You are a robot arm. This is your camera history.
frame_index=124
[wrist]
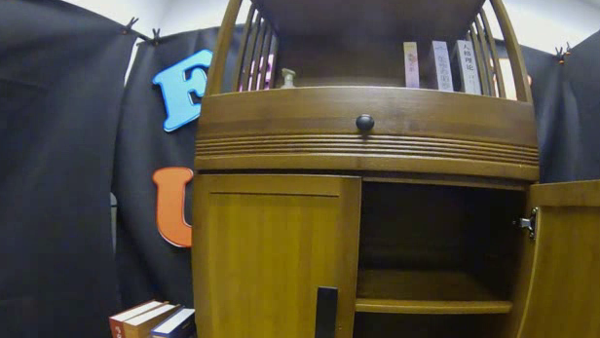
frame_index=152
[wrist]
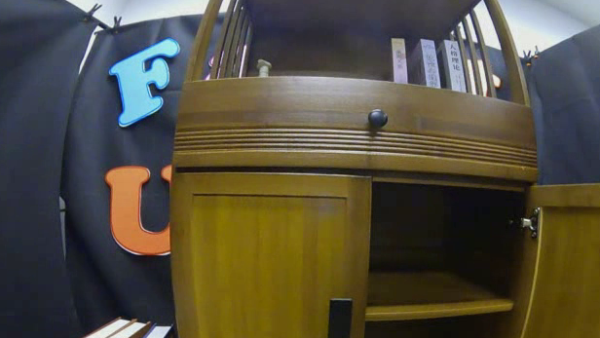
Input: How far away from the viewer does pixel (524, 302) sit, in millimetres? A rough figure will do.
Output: 336
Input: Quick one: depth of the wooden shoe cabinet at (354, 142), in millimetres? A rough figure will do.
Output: 392
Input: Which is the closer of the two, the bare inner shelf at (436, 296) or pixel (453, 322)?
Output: bare inner shelf at (436, 296)
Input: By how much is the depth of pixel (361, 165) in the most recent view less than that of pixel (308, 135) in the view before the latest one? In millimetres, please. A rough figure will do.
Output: 62
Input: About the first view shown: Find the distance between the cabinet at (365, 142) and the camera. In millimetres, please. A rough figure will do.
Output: 427
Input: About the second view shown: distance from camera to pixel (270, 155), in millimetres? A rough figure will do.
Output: 391
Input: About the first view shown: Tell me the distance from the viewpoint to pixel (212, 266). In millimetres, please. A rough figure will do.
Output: 449
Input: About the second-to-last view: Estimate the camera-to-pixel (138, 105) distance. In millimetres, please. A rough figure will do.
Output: 1033
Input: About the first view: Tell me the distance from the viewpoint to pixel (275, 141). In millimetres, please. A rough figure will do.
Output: 456
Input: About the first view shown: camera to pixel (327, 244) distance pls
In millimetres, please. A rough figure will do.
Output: 417
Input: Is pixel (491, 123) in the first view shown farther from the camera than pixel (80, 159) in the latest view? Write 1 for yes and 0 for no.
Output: 0
